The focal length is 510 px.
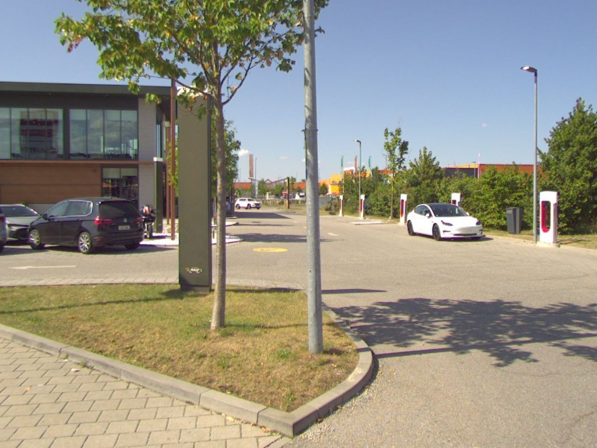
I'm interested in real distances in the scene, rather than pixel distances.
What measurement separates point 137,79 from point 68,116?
1421 inches

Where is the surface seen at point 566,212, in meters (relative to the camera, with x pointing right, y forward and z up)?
(10.62, 20.46, 0.46)

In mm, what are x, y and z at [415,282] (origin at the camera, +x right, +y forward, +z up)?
(2163, 9569, -1035)

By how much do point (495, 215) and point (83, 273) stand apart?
1997cm

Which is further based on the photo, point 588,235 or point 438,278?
point 588,235

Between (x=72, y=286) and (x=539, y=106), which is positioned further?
(x=539, y=106)

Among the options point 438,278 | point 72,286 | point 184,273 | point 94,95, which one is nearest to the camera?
point 184,273

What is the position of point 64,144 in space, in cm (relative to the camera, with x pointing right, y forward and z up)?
(-1722, 3739, 563)

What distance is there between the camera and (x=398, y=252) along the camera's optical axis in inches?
596

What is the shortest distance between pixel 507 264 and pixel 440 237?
7.80m

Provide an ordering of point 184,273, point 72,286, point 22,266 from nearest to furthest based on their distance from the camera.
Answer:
point 184,273, point 72,286, point 22,266

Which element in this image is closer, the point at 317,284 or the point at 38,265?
the point at 317,284

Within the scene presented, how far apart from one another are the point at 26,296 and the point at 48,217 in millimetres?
8609

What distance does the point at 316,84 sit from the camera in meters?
4.73

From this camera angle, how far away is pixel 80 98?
37370mm

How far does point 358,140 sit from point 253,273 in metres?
31.8

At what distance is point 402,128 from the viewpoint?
34.0 metres

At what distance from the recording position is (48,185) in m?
37.4

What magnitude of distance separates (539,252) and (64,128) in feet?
110

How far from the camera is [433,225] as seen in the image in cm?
2113

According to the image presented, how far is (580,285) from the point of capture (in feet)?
31.7

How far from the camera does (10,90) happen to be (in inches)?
1388

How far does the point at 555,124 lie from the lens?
24.0 meters
